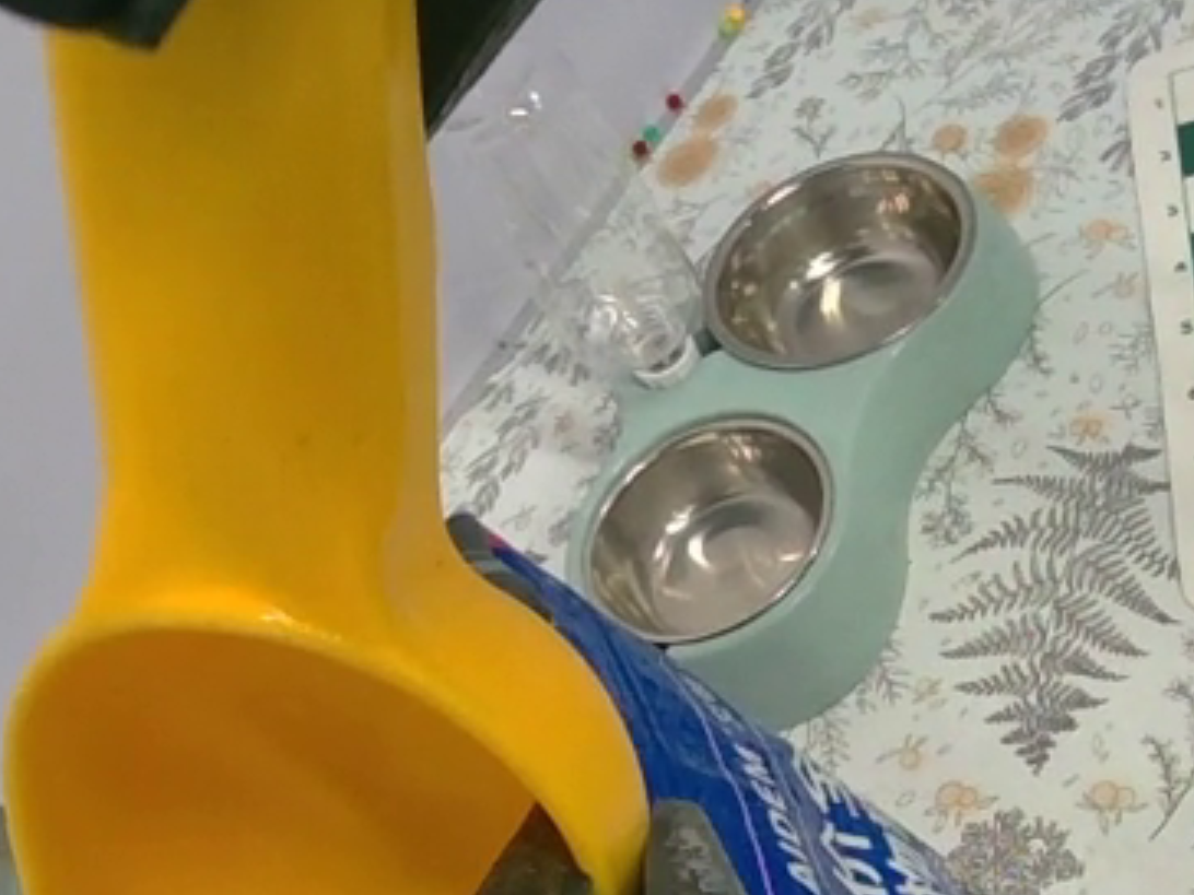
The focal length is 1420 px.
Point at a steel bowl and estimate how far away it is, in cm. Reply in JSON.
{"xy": [841, 254], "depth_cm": 70.3}
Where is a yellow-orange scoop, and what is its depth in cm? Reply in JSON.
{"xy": [300, 722], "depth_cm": 11.7}
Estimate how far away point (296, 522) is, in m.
0.106
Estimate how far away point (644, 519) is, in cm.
65.8
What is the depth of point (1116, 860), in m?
0.523
